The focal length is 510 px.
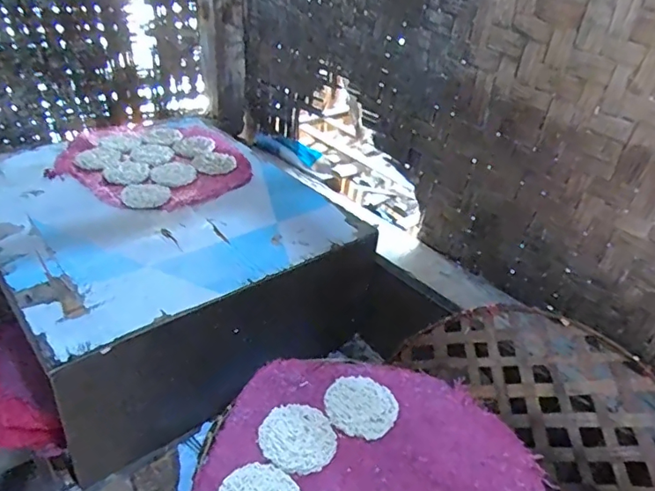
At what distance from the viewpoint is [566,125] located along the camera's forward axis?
2.546 ft

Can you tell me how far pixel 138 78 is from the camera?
49.85 inches

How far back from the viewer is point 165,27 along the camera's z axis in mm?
1252

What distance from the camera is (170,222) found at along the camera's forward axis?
31.53 inches

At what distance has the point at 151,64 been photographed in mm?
1275

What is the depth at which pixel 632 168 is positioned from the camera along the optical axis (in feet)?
2.401

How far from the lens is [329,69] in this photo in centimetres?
114.2

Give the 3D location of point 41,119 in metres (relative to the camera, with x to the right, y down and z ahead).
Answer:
(-0.654, -0.290, 1.122)

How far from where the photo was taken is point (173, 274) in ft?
2.251

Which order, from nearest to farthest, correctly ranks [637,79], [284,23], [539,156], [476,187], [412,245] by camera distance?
[637,79] < [539,156] < [476,187] < [412,245] < [284,23]

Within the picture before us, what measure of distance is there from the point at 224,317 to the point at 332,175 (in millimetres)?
705

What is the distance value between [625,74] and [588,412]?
0.435 metres

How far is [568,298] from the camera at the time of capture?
894mm

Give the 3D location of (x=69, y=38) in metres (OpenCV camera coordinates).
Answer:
(-0.591, -0.476, 1.130)

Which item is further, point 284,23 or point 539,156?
point 284,23

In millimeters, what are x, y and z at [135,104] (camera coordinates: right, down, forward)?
(-501, -368, 1294)

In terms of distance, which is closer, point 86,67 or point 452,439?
point 452,439

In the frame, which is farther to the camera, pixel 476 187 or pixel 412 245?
pixel 412 245

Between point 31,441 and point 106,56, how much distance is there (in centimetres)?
90.5

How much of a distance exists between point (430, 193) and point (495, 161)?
17.4cm

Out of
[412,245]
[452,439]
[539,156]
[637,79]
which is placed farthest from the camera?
[412,245]

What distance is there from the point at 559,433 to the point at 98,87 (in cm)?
118.4

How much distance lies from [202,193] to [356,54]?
18.12 inches
